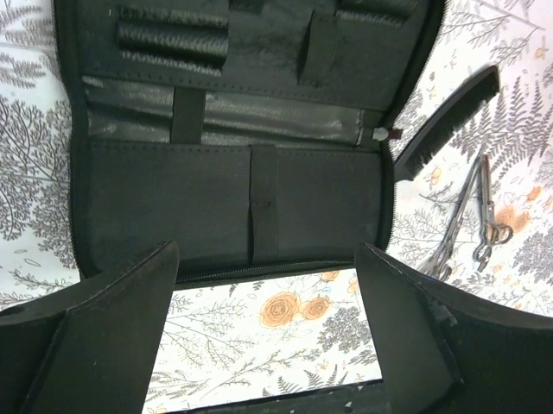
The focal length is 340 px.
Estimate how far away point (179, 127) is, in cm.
19.4
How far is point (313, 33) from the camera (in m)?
0.199
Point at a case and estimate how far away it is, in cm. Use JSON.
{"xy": [233, 120], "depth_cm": 20.6}
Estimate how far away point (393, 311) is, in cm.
10.7
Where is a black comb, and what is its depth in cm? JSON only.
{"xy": [480, 88], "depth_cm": 28.6}
